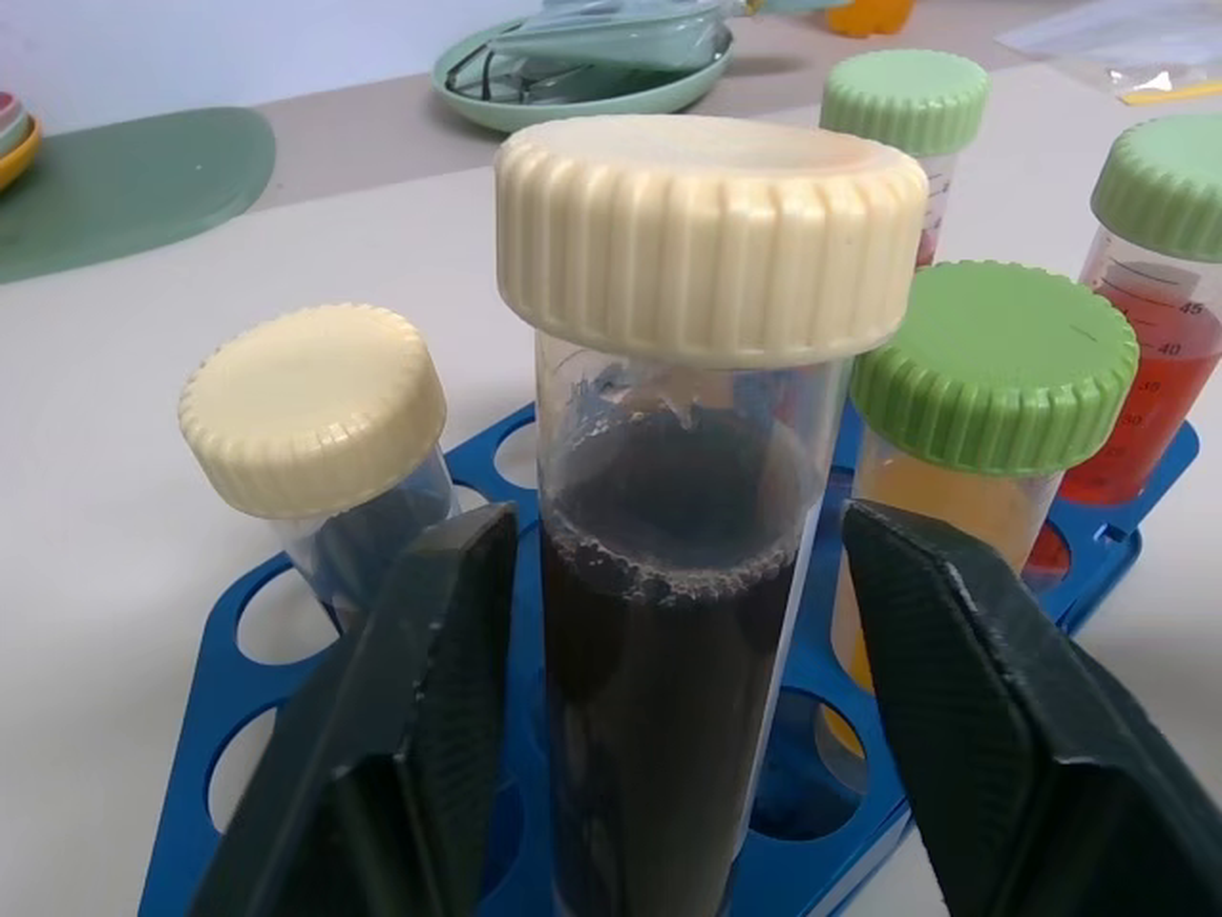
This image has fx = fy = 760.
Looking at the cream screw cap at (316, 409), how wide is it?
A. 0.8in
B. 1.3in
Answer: B
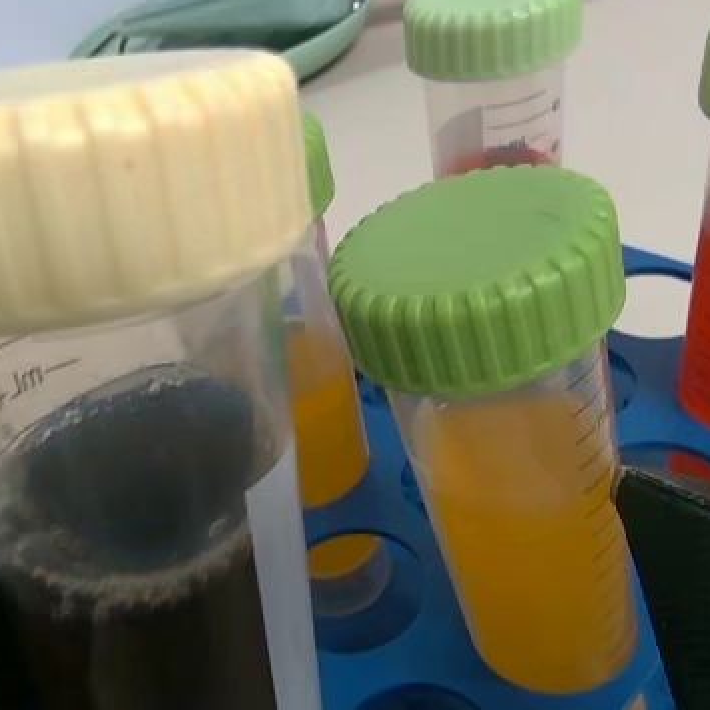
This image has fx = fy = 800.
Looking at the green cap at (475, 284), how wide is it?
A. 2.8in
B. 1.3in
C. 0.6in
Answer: B
